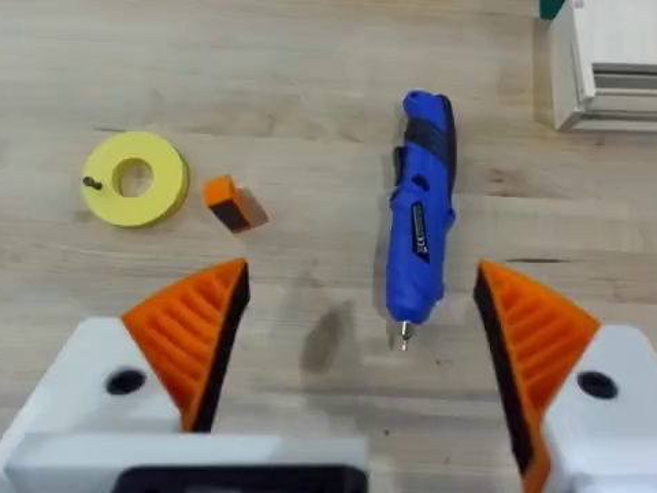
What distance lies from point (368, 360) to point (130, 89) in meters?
0.34

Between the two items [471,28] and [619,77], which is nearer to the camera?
[619,77]

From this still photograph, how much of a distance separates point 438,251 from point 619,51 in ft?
0.75

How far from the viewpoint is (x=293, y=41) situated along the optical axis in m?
0.49

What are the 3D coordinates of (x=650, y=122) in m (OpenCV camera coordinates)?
(0.295, -0.114, 0.445)

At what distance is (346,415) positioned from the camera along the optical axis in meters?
0.42

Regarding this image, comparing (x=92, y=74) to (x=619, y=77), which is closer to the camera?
(x=619, y=77)

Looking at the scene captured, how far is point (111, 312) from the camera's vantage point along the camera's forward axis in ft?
1.45

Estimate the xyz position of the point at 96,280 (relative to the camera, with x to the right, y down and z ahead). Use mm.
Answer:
(-203, 29, 447)

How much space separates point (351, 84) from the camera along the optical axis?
1.566 feet

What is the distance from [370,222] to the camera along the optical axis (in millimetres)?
449

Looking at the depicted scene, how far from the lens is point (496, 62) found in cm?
47.7

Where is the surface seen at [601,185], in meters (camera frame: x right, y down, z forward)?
(0.249, -0.056, 0.447)

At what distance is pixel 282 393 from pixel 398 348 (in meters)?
0.10

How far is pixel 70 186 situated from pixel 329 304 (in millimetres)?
261

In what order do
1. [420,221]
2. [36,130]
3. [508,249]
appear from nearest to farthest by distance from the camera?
[420,221] < [508,249] < [36,130]

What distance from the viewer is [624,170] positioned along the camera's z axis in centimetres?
44.9

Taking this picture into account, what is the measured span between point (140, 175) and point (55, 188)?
7.8 cm

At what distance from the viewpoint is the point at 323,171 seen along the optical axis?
46.0 cm

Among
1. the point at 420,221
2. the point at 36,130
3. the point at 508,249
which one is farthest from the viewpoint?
the point at 36,130

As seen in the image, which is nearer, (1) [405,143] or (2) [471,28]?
(1) [405,143]

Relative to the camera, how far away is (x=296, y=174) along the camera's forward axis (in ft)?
1.51

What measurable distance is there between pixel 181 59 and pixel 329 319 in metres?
0.29
